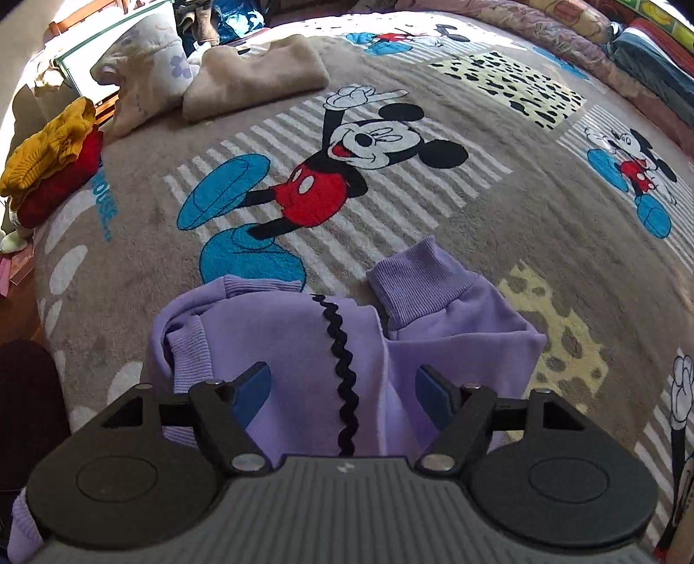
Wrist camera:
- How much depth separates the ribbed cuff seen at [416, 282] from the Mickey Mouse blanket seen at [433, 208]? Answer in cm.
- roughly 5.5 cm
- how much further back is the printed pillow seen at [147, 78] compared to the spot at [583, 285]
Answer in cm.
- roughly 12.6 cm
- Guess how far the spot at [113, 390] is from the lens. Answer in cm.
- roughly 24.5 cm
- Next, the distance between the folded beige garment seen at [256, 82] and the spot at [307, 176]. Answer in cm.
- roughly 23.7 cm
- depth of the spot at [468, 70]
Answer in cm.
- roughly 49.9 cm
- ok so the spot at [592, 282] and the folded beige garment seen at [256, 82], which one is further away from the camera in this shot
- the folded beige garment seen at [256, 82]
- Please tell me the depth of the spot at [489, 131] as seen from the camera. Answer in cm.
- roughly 38.4 cm
